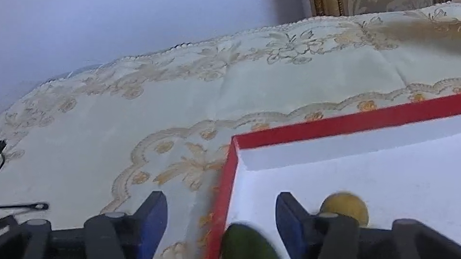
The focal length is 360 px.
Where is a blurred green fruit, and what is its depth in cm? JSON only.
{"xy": [250, 253], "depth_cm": 17.8}
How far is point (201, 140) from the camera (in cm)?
34.6
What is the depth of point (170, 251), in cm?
22.8
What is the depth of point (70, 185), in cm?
33.3
